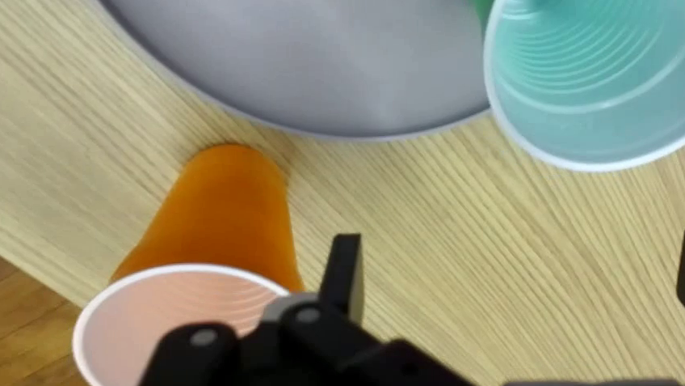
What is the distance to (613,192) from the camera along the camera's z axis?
351 millimetres

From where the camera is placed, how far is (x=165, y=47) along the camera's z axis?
0.940ft

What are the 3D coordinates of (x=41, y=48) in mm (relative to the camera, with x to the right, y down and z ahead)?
(-141, -69, 299)

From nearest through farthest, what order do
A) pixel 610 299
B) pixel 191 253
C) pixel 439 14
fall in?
1. pixel 191 253
2. pixel 439 14
3. pixel 610 299

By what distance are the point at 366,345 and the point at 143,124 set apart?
0.248m

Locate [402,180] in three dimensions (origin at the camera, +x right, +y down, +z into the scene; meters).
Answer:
(0.035, -0.007, 0.343)

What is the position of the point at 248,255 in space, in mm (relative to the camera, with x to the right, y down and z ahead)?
(-35, 24, 230)

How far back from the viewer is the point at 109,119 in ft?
1.044

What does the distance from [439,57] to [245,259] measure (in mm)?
143

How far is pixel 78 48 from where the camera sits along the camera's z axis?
299mm

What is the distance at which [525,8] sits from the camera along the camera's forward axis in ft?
0.918

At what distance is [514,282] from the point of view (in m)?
0.390

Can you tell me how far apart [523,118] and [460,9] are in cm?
10.8

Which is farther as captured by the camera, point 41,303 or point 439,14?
point 41,303

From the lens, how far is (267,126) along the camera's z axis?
0.323 metres

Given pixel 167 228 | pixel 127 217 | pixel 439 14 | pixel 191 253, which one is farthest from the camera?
pixel 127 217

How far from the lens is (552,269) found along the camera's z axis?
38.5 cm

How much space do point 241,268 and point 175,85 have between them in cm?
12.9

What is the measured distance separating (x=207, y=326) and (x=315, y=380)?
2.3cm

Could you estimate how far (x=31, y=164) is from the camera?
334 millimetres

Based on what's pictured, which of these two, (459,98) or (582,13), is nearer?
(582,13)

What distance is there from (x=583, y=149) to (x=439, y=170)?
148 millimetres

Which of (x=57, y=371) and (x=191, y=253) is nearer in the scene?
(x=191, y=253)
